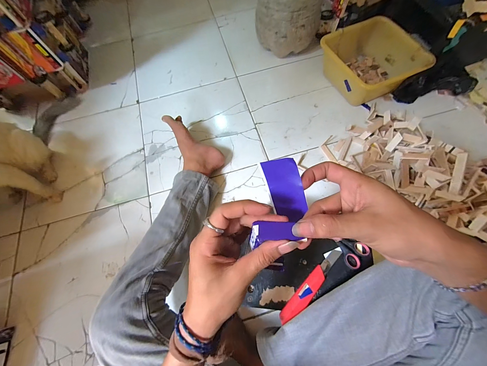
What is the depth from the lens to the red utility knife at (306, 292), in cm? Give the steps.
Edges: (339, 251), (281, 324)
Actual size across the line of sight: about 18.3 cm
Apparent size = sqrt((339 - 281)^2 + (324 - 251)^2) = 93 px
Focal length: about 210 px
Depth = focal length * actual size / apparent size = 210 * 18.3 / 93 = 41.3 cm
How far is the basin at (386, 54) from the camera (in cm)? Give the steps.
Edges: (326, 78), (415, 40)
Actual size across the line of sight: about 34.2 cm
Apparent size = sqrt((415 - 326)^2 + (78 - 40)^2) = 97 px
Depth = focal length * actual size / apparent size = 210 * 34.2 / 97 = 74.0 cm
